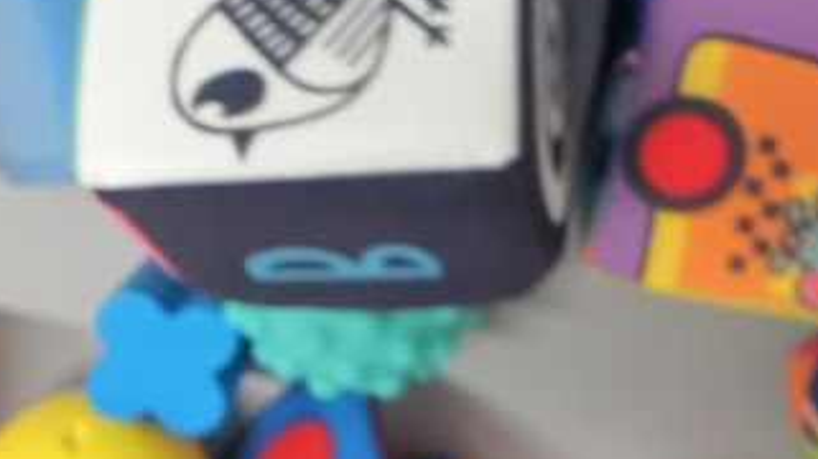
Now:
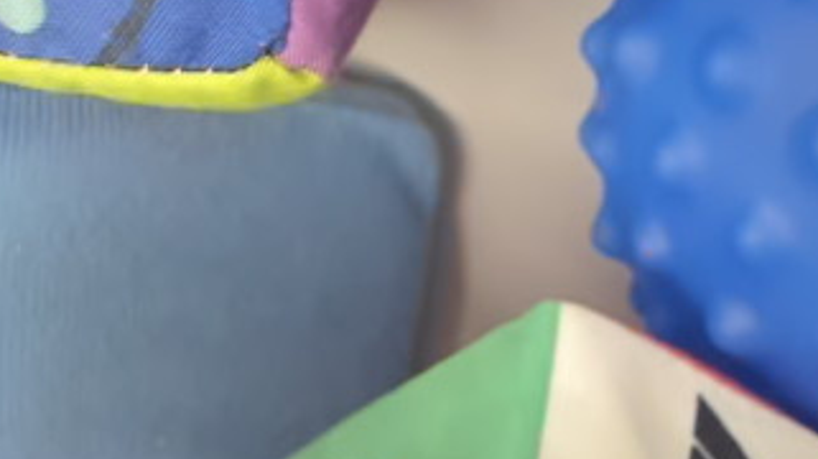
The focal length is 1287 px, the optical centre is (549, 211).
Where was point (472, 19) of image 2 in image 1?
out of view
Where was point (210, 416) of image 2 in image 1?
hidden
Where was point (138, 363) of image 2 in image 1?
hidden
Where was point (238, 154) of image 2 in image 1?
out of view
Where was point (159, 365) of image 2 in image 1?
hidden
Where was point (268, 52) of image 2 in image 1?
out of view
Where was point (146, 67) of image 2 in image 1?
out of view
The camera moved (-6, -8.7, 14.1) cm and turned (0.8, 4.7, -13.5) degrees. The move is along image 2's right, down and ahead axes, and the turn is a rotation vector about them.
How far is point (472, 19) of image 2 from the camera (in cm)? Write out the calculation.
Match in image 1: out of view, so can't triangulate
Estimated depth ≈ 18.5 cm
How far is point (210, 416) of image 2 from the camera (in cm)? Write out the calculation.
Match in image 1: hidden, so can't triangulate
Estimated depth ≈ 17.1 cm
